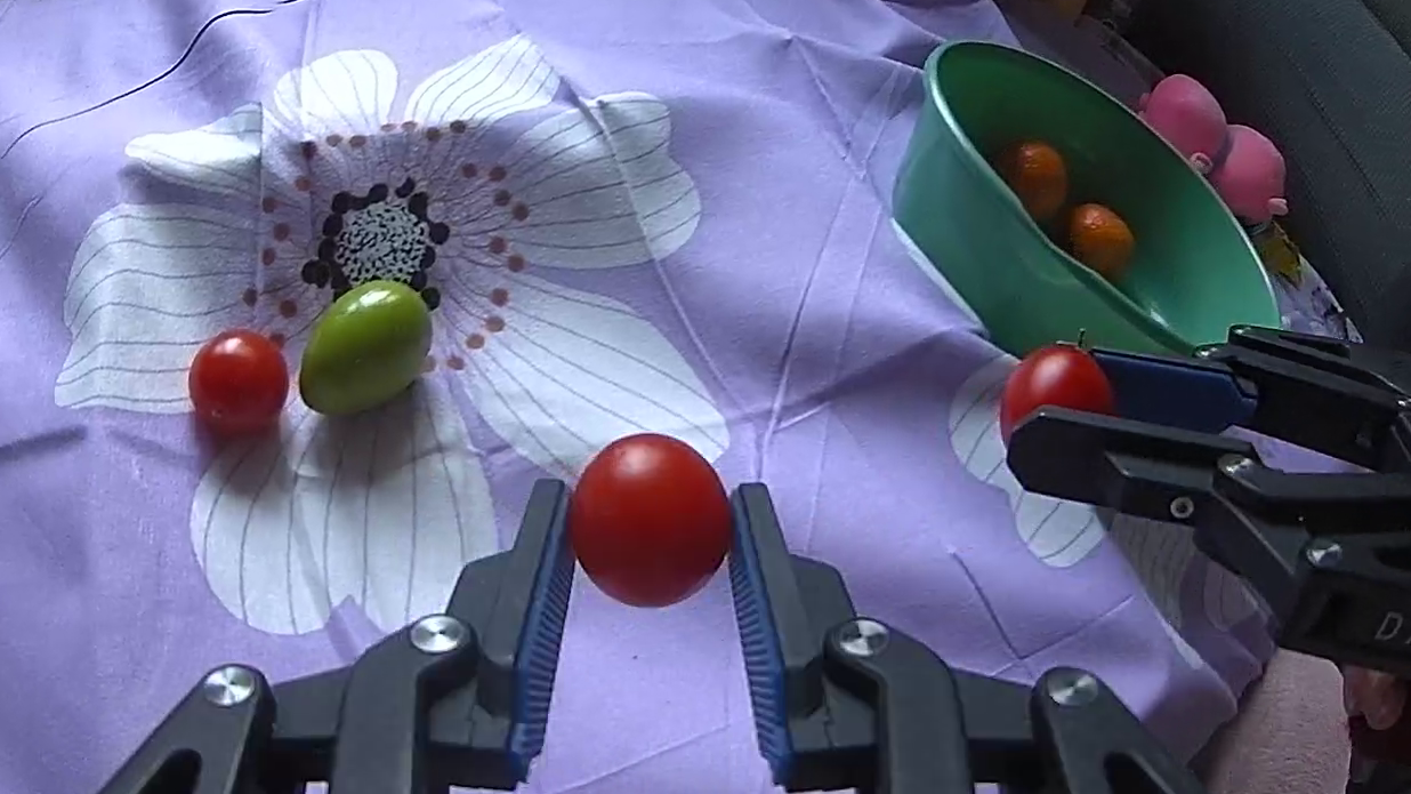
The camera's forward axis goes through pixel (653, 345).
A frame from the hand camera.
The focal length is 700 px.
position of the pink plush toy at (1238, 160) wrt camera, x right, y down, z forward, units centimeters? Answer: (54.4, -15.8, 48.1)
